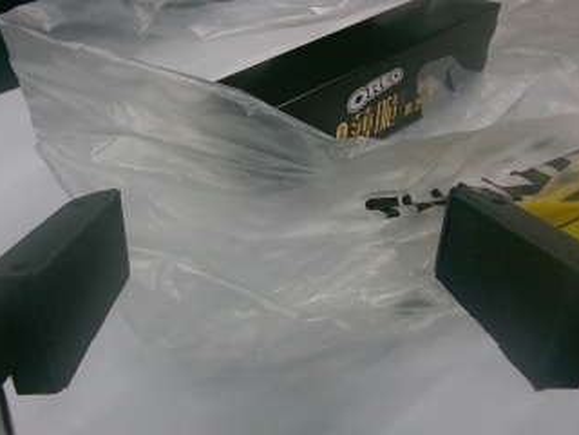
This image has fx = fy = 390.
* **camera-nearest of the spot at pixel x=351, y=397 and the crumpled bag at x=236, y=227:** The spot at pixel x=351, y=397
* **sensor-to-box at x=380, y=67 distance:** 8.2 inches
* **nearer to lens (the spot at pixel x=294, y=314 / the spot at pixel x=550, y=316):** The spot at pixel x=550, y=316
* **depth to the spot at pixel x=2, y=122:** 12.3 inches
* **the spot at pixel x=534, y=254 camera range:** 3.0 inches
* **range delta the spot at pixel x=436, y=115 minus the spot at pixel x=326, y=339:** 3.4 inches
